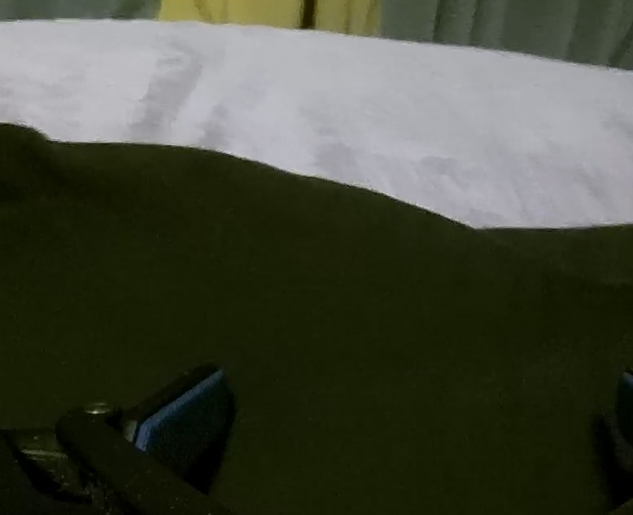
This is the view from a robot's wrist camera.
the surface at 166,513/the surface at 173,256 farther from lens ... surface at 173,256
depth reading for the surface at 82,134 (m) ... 0.26
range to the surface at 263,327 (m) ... 0.17
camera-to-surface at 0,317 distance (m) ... 0.17
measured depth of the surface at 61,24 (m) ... 0.36
